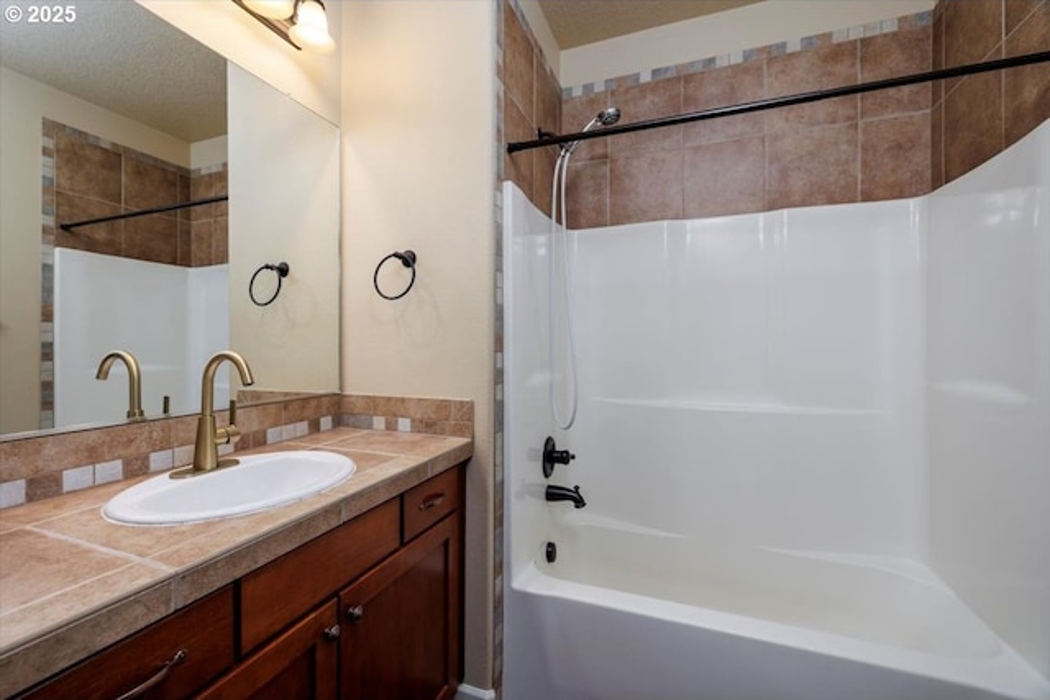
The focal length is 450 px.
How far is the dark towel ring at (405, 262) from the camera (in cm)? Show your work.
Opposite edges: (394, 251), (394, 301)
Real size ≈ 16.9 cm
Size in pixels = 301 - 251 = 50 px
Distance = focal length · real size / size in pixels = 450 · 16.9 / 50 = 152.1 cm
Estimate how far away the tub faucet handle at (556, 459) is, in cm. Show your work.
Opposite edges: (568, 449), (545, 478)
Real size ≈ 14.9 cm
Size in pixels = √((568 - 545)² + (478 - 449)²) = 37 px
Distance = focal length · real size / size in pixels = 450 · 14.9 / 37 = 181.2 cm
